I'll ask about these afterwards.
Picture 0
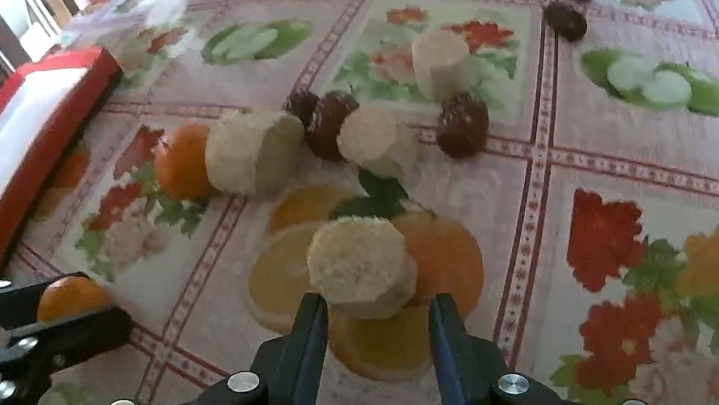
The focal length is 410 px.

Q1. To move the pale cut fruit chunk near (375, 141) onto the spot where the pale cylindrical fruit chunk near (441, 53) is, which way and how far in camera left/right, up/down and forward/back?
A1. 0.028 m to the right; 0.040 m up; 0.014 m forward.

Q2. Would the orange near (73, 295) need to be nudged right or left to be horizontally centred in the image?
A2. Right.

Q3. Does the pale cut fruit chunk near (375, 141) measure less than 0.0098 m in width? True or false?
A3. False.

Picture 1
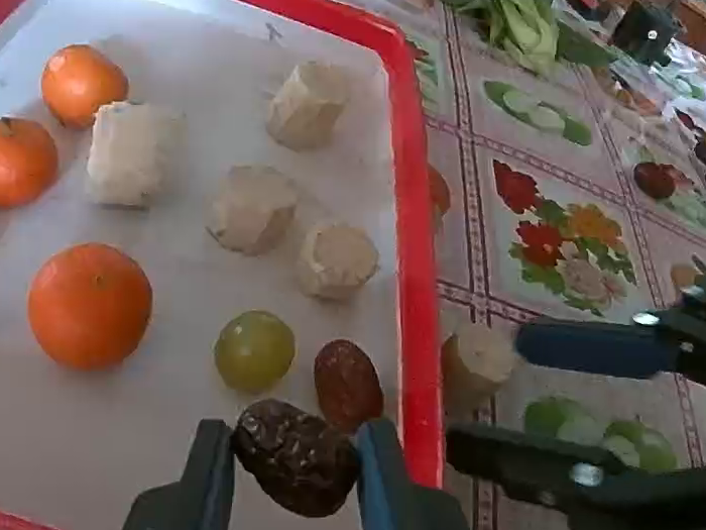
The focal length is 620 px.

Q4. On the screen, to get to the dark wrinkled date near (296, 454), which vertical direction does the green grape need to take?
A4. Down.

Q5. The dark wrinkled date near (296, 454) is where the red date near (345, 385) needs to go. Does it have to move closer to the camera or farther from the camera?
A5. Closer.

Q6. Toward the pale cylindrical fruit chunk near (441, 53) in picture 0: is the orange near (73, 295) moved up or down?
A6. Up.

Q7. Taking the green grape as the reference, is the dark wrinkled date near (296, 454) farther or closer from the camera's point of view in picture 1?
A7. Closer.

